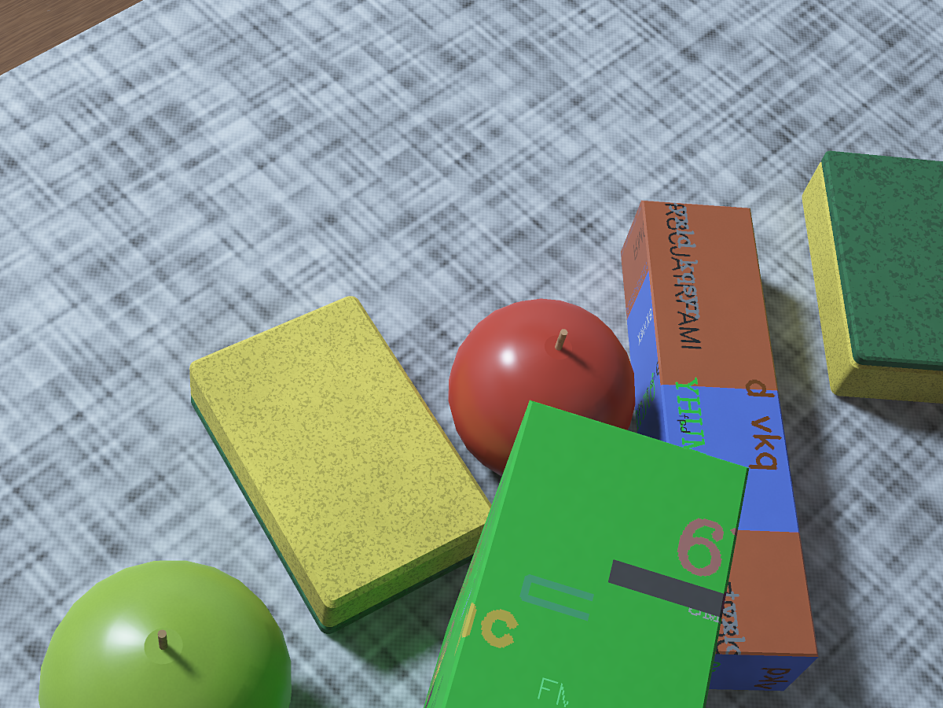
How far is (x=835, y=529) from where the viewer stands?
557 mm

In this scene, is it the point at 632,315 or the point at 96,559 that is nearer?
the point at 96,559

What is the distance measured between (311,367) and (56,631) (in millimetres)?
137

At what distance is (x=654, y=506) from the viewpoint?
1.181ft

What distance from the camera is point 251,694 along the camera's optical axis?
1.410ft

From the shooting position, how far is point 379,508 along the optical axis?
503mm

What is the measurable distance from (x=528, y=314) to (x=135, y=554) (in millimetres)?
164

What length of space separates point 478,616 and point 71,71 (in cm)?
37.8

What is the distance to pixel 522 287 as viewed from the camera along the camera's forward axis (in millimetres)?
595

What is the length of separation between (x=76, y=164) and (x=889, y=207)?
0.339m

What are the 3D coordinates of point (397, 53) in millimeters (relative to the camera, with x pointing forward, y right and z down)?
(652, -34, -136)

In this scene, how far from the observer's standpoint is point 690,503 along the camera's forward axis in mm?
362

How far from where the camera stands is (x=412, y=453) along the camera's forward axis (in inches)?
20.33

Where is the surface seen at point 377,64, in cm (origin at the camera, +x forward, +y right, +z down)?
(64.7, -4.2, -13.0)

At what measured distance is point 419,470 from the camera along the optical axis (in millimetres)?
513

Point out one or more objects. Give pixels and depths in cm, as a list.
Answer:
- box [722,415]: 53.2 cm

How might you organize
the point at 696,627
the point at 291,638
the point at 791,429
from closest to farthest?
the point at 696,627, the point at 291,638, the point at 791,429

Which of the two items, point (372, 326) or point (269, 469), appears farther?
point (372, 326)
